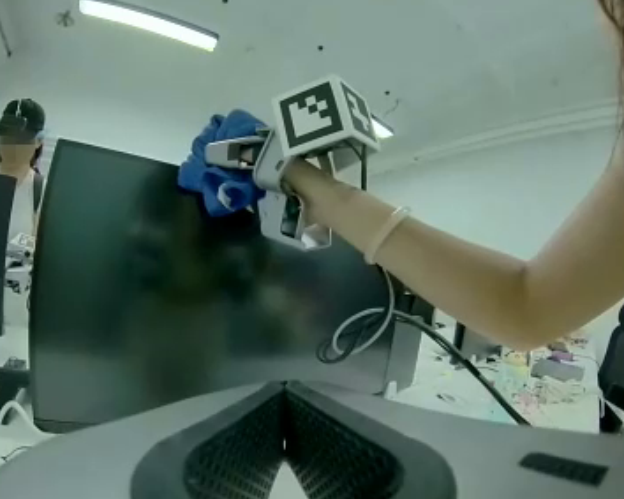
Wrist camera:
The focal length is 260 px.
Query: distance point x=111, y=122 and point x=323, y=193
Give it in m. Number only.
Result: 3.421
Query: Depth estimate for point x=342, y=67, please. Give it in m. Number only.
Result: 2.680
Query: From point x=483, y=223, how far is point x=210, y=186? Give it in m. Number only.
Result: 3.369
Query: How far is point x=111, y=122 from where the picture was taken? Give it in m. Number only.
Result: 2.396
